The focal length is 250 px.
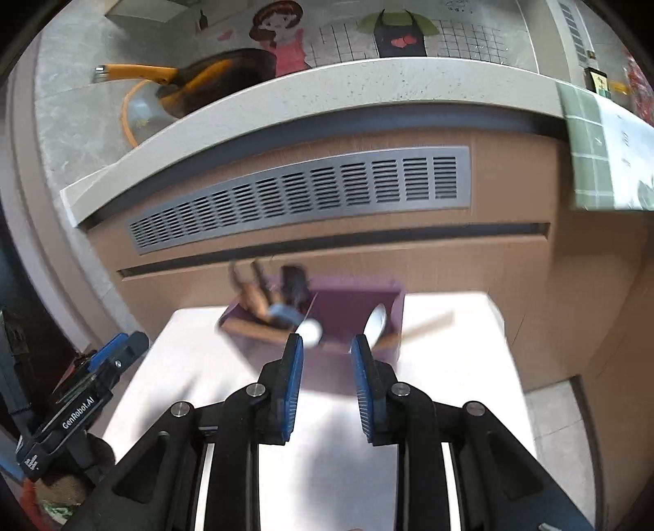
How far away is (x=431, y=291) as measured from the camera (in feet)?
1.189

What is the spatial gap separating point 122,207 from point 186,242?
7.02 inches

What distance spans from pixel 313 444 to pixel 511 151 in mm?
415

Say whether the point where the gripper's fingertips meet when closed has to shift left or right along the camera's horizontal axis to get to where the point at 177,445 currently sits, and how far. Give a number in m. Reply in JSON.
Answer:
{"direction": "left", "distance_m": 0.044}

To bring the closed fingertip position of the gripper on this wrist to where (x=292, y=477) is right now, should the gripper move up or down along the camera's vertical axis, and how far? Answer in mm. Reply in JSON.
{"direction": "down", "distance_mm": 167}

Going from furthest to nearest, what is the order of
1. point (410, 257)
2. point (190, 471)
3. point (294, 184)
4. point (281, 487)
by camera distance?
point (410, 257) → point (294, 184) → point (281, 487) → point (190, 471)

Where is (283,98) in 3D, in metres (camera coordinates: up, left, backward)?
(0.192, 0.046, -0.220)

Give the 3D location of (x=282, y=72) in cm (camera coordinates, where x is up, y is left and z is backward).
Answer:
(68.0, 14.6, -62.7)

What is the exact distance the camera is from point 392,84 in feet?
0.639

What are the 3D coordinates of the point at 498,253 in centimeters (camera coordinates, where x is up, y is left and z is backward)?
(3.3, -25.1, -30.5)

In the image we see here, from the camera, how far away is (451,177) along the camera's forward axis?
263mm

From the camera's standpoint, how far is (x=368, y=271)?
1.189 ft

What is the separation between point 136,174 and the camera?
28.9 cm

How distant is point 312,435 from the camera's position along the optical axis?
0.763ft

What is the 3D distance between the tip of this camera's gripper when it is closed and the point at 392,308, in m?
0.108

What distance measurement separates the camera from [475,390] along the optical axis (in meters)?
0.226

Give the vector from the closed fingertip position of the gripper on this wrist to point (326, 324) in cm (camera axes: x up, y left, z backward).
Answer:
(-1.9, 0.1, -16.1)

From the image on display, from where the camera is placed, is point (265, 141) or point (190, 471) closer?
point (190, 471)

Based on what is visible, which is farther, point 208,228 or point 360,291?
point 208,228

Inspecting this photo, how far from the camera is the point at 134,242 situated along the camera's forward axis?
0.403 meters

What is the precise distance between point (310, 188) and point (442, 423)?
29.2cm

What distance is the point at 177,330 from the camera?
1.389 feet

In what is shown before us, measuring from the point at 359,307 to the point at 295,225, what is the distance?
147mm

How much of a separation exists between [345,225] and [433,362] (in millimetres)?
207

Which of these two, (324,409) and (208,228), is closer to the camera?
(324,409)

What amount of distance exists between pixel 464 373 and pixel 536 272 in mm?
224

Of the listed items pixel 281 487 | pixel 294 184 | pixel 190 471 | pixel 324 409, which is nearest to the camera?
pixel 190 471
